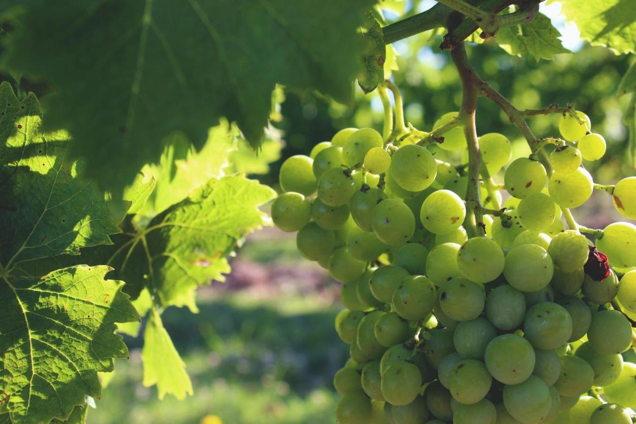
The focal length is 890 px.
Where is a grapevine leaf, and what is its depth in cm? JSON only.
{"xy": [163, 361], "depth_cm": 37.4}
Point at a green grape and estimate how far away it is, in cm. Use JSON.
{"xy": [547, 325], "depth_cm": 28.0}
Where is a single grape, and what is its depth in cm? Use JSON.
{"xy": [442, 212], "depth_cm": 29.7}
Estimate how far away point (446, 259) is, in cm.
29.4
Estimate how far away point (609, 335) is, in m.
0.29
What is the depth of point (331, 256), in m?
0.34
